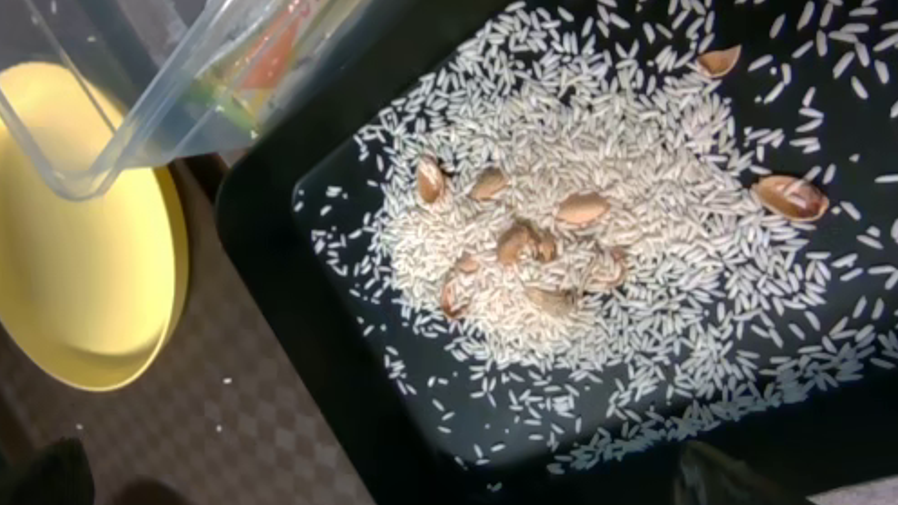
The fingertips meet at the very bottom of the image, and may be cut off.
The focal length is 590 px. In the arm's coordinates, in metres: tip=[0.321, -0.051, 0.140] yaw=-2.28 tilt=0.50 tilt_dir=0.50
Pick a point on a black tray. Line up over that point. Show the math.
Black tray: at (871, 431)
Spot straight below the gripper: (554, 282)
Error right in the picture: about 0.098 m
Error up in the picture: about -0.032 m
Picture right, in the arm's axes = (cos(yaw), sin(yaw)) = (cos(-2.28), sin(-2.28)) = (-0.651, -0.759)
Picture up, in the arm's axes = (-sin(yaw), cos(yaw)) = (0.759, -0.651)
Move = error right * picture right + error up * picture up = 0.098 * (-0.651, -0.759) + (-0.032) * (0.759, -0.651) = (-0.088, -0.054) m
New position = tip + move = (0.321, -0.051) + (-0.088, -0.054) = (0.233, -0.105) m
Distance to move = sqrt((-0.088)^2 + (-0.054)^2) = 0.103 m
Already lined up (within 0.02 m)? 0.103 >= 0.02, so no
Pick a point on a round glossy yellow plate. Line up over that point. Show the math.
Round glossy yellow plate: at (82, 261)
Spot straight below the gripper: (554, 282)
Error right in the picture: about -0.275 m
Error up in the picture: about -0.023 m (measured parallel to the ground, though from here the point appears above the landing spot)
Picture right, in the arm's axes = (cos(yaw), sin(yaw)) = (cos(-2.28), sin(-2.28)) = (-0.651, -0.759)
Picture up, in the arm's axes = (-sin(yaw), cos(yaw)) = (0.759, -0.651)
Move = error right * picture right + error up * picture up = -0.275 * (-0.651, -0.759) + (-0.023) * (0.759, -0.651) = (0.162, 0.224) m
New position = tip + move = (0.321, -0.051) + (0.162, 0.224) = (0.483, 0.173) m
Distance to move = sqrt(0.162^2 + 0.224^2) = 0.276 m
Already lined up (within 0.02 m)? 0.276 >= 0.02, so no
